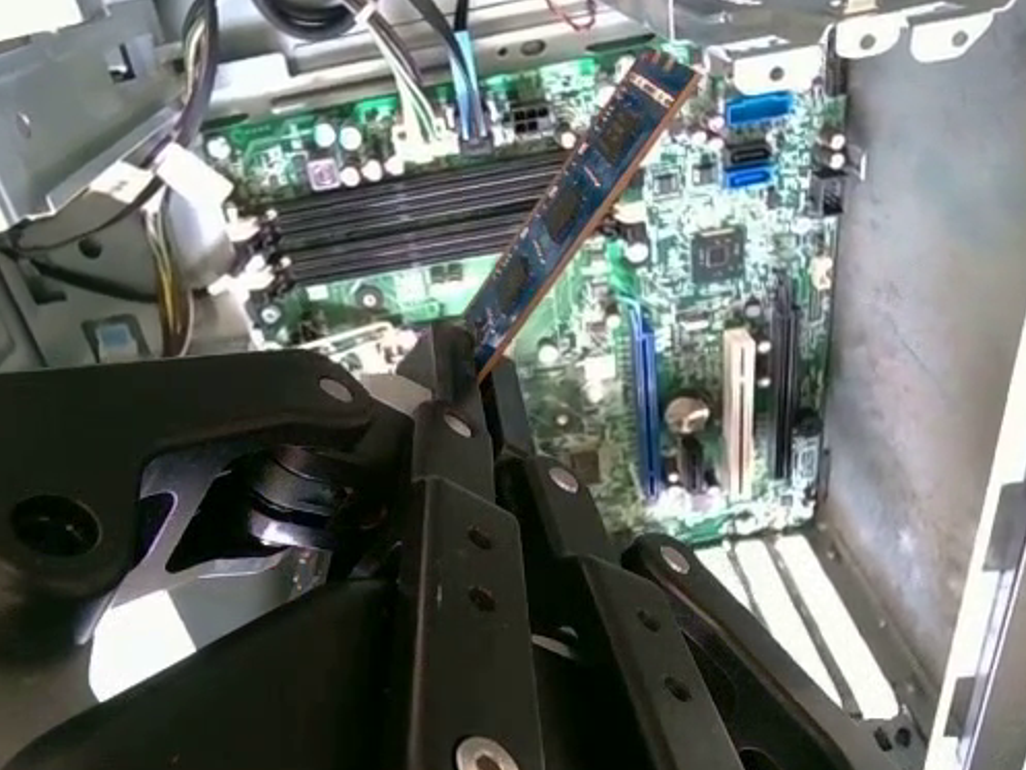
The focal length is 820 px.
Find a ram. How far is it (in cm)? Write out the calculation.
Pixel: (585, 186)
Edges: (477, 343), (675, 58)
Apparent size = √((675 - 477)² + (343 - 58)²) = 347 px
True size ≈ 5.8 cm
Distance from the camera = focal length × true size / apparent size = 820 × 5.8 / 347 = 13.7 cm
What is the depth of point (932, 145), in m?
0.26
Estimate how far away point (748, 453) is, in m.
0.38
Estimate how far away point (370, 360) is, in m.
0.36
